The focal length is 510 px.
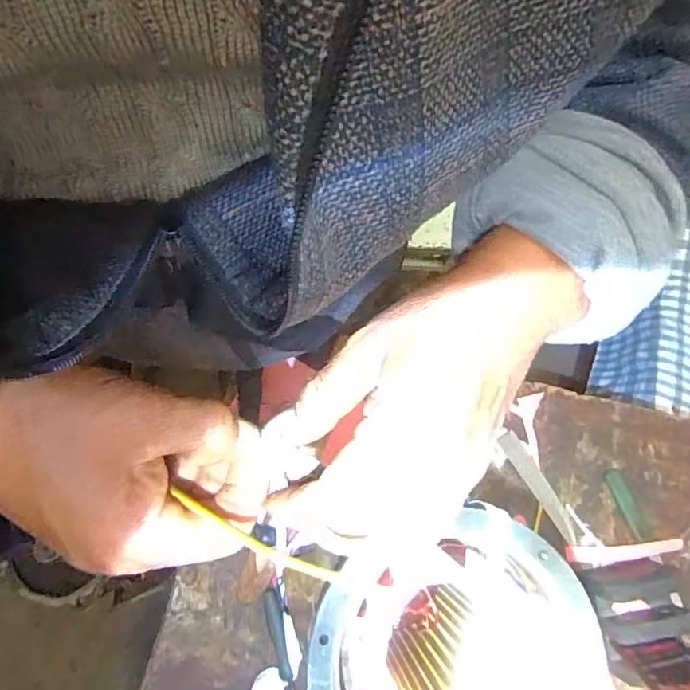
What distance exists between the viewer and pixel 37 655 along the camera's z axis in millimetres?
1146

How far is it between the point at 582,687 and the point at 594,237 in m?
0.35

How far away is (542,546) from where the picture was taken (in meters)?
0.39

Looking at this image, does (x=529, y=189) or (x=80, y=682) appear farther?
(x=80, y=682)

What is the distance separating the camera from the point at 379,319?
23.3 cm

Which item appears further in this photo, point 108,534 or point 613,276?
point 613,276

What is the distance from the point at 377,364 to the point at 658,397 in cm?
100.2

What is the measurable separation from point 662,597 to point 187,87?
2.722 ft

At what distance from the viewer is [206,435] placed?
21.0cm

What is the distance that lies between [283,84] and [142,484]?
160 mm

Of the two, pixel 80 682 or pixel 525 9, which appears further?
pixel 80 682

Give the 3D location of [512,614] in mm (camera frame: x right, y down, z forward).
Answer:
(133, 214, 407)

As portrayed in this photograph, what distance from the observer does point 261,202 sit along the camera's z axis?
209 millimetres

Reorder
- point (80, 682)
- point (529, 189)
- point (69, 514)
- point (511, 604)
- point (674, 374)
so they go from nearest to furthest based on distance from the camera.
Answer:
point (69, 514) < point (529, 189) < point (511, 604) < point (674, 374) < point (80, 682)

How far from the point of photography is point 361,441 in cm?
21.1

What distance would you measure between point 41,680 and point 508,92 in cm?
147.8

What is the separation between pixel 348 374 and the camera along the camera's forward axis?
23.4 centimetres

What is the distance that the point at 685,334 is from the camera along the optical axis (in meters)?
1.04

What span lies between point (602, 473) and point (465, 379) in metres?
0.66

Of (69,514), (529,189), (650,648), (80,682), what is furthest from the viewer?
(80,682)

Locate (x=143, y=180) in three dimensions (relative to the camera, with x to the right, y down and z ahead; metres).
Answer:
(-0.089, -0.072, 0.222)

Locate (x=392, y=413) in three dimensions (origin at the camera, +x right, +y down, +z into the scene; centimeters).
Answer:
(2.0, 2.8, 21.1)

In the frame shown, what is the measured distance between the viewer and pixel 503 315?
0.22m
